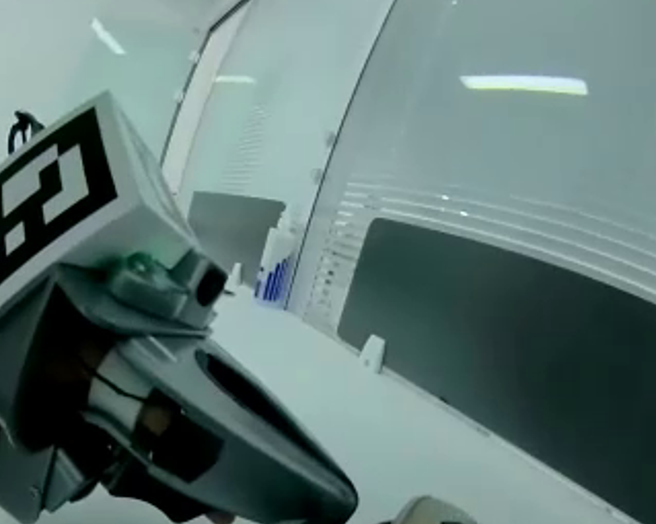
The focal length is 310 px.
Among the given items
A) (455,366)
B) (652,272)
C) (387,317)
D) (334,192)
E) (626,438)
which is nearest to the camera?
(626,438)

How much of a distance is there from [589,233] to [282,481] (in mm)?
424

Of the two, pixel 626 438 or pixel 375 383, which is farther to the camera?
pixel 375 383

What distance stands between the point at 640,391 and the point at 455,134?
460mm

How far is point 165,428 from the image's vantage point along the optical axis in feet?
0.330

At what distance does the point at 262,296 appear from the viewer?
716 millimetres

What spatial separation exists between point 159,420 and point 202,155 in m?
1.530

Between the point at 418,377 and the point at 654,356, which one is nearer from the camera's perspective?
the point at 654,356

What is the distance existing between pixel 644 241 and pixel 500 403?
0.887 feet

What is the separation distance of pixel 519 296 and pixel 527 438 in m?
0.180

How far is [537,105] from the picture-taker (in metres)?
0.409

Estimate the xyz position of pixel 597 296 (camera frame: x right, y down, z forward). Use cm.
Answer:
(29.6, 1.8, 27.4)

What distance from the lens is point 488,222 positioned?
16.59 inches

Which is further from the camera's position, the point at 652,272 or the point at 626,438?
the point at 652,272

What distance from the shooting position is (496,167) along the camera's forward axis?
436 mm

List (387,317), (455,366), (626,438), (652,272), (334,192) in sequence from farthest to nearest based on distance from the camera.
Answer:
(334,192), (387,317), (455,366), (652,272), (626,438)

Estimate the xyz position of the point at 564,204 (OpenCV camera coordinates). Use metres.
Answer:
(0.297, -0.095, 0.350)

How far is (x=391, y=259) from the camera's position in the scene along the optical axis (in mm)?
506

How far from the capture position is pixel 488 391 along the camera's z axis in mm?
338

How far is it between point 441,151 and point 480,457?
1.556ft

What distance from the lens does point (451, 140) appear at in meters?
0.506

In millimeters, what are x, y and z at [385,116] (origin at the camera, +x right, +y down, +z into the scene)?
(106, -297, 634)

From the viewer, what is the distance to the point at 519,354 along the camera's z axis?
12.70 inches
